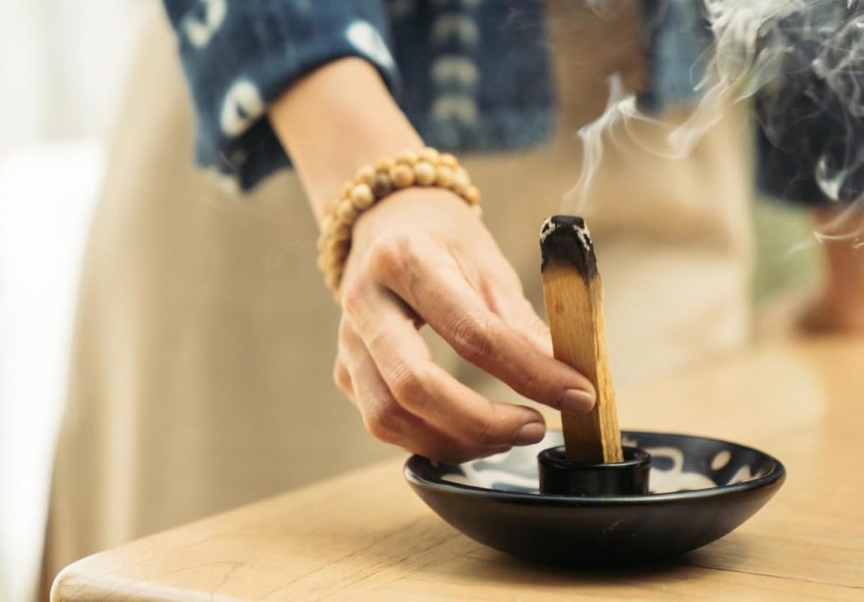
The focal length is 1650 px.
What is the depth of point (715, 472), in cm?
61.5
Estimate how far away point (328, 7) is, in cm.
72.3
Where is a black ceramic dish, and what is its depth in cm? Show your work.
Location: (603, 522)
Endpoints: (433, 508), (777, 488)
Size in pixels = sqrt((777 - 433)^2 + (508 - 488)^2) = 345 px
Actual size: about 11.5 cm
Distance from the camera = focal length * actual size / size in pixels = 1650 * 11.5 / 345 = 55.0 cm
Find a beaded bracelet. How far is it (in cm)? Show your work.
Location: (381, 188)
Endpoints: (318, 243), (453, 156)
Size in pixels = sqrt((453 - 318)^2 + (243 - 156)^2) = 161 px
Actual size: about 6.5 cm
Distance from the camera = focal length * actual size / size in pixels = 1650 * 6.5 / 161 = 66.6 cm
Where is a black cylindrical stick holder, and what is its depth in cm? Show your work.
Location: (593, 474)
Endpoints: (540, 474), (647, 475)
Size in pixels = sqrt((647 - 540)^2 + (475 - 474)^2) = 107 px
Actual size: about 3.7 cm
Distance from the camera = focal length * actual size / size in pixels = 1650 * 3.7 / 107 = 57.1 cm
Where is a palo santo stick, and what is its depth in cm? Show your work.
Location: (580, 335)
Endpoints: (561, 216), (599, 462)
Size in pixels = sqrt((599 - 561)^2 + (462 - 216)^2) = 249 px
Actual size: about 8.5 cm
Distance from the camera = focal length * actual size / size in pixels = 1650 * 8.5 / 249 = 56.3 cm
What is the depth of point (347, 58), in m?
0.71
